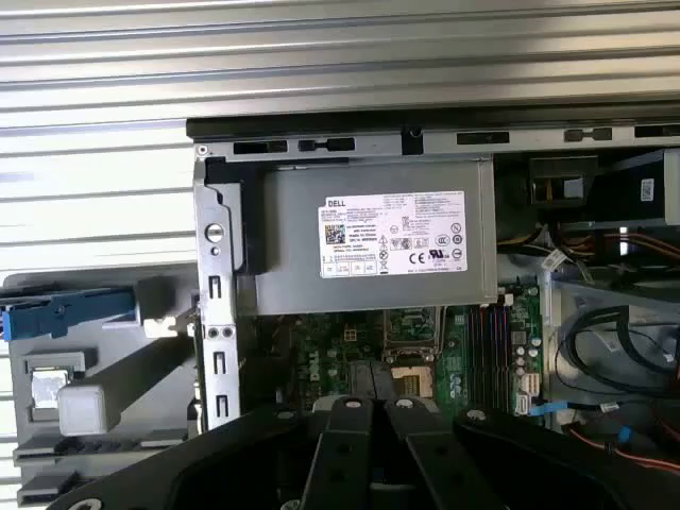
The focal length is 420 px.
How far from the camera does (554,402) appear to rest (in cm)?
38.0

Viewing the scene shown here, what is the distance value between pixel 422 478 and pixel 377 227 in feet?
0.502

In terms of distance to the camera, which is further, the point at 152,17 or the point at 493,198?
the point at 152,17

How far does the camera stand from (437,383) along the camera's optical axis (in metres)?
0.369

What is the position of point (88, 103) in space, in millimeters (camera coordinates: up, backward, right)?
(140, -372, -226)

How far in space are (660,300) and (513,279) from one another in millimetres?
133

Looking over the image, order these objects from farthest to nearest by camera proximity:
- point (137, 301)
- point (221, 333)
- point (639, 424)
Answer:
point (639, 424) → point (137, 301) → point (221, 333)

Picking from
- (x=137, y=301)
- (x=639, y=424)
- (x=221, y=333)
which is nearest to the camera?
(x=221, y=333)

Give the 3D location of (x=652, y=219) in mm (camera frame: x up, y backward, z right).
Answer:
(23, -231, 173)

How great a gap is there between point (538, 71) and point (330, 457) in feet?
1.302

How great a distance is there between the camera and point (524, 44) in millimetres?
371

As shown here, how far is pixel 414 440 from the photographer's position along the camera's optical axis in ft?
0.309

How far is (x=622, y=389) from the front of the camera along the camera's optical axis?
0.364m

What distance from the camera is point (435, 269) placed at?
0.223 m

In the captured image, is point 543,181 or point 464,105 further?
point 464,105

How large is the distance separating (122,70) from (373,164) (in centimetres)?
28.6

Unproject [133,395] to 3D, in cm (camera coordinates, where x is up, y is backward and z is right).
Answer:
(-9.1, -27.8, -13.9)

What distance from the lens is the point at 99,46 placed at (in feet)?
1.213

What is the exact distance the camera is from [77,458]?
37.5 cm

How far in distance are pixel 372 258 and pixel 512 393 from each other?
0.228 meters

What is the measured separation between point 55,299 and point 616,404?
434 millimetres

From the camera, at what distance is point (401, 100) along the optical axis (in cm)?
37.3

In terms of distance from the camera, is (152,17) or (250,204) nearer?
(250,204)
